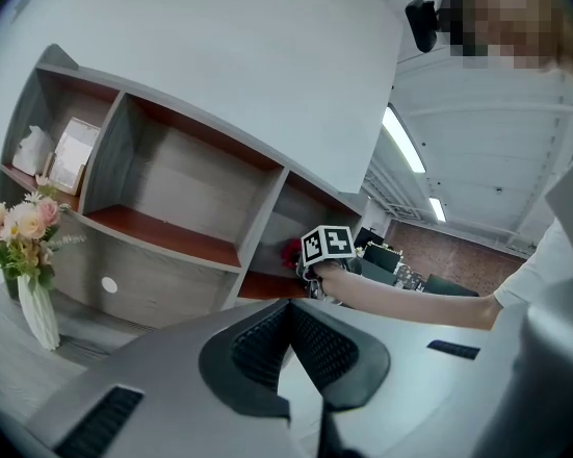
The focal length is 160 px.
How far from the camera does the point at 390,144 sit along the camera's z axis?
2035mm

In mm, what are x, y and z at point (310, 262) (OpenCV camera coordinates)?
(46, 66, 299)

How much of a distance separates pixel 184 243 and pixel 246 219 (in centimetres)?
14.5

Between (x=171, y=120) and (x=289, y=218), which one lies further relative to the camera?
(x=289, y=218)

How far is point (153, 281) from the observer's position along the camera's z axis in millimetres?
328

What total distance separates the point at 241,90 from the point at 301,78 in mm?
183

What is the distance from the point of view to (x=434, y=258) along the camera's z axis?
137.59 inches

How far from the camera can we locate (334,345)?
0.066 metres

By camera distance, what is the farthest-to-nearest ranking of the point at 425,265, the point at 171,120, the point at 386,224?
the point at 386,224 > the point at 425,265 > the point at 171,120

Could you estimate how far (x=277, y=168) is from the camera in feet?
0.971

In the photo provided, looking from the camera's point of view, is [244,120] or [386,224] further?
[386,224]

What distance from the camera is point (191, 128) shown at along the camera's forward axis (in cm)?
23.7

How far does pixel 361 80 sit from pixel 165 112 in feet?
2.153

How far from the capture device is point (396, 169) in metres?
2.590

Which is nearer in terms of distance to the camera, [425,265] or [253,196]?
[253,196]

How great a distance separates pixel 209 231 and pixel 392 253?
2.524 metres

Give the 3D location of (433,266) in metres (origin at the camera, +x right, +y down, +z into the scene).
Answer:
(4.250, 1.176, 3.473)

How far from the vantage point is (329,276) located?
29.5 cm

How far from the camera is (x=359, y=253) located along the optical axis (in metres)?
2.761

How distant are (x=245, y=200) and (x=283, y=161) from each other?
161 millimetres

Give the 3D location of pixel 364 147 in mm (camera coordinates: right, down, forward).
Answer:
(290, -305, 501)

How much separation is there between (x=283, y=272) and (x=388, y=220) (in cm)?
552.7

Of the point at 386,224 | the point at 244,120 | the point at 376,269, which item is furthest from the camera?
the point at 386,224
